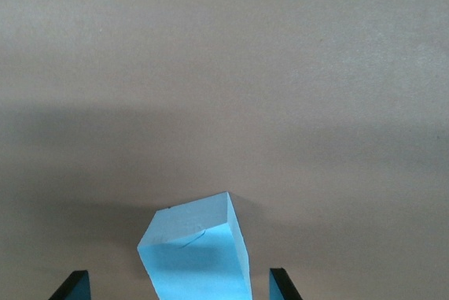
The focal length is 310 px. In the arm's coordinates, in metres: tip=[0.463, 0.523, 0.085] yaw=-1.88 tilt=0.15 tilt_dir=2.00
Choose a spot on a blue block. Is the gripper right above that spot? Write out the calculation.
Blue block: at (196, 267)
Where the gripper would land: (186, 254)
Offset right in the image ≈ 0.007 m
Offset up in the image ≈ -0.009 m
Image right, in the arm's axes = (cos(yaw), sin(yaw)) = (cos(-1.88), sin(-1.88)) = (-0.304, -0.953)
Image up, in the arm's axes = (-sin(yaw), cos(yaw)) = (0.953, -0.304)
Move = offset right · image right + offset up · image up = 0.007 · (-0.304, -0.953) + (-0.009) · (0.953, -0.304) = (-0.011, -0.004) m
New position = tip + move = (0.463, 0.523) + (-0.011, -0.004) = (0.452, 0.519) m
Distance to move = √((-0.011)² + (-0.004)²) = 0.012 m
Lined up (within 0.02 m)? 0.012 < 0.02, so yes
